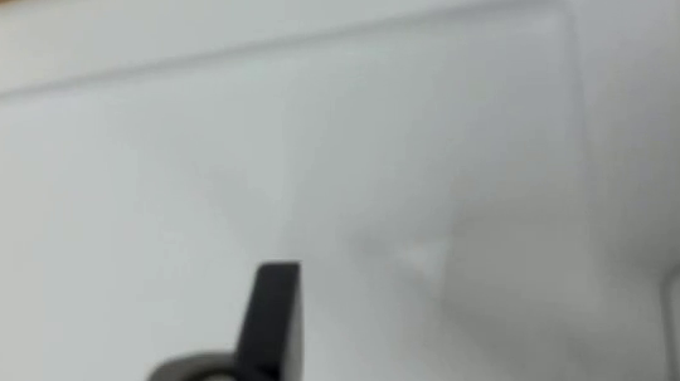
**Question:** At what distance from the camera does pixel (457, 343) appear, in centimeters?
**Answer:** Looks like 16.9 centimeters.

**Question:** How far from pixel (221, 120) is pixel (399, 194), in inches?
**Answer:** The distance is about 1.6 inches.

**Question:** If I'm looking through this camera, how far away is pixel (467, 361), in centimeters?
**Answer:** It's about 16.8 centimeters away.

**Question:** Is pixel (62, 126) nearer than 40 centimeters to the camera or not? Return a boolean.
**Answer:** true

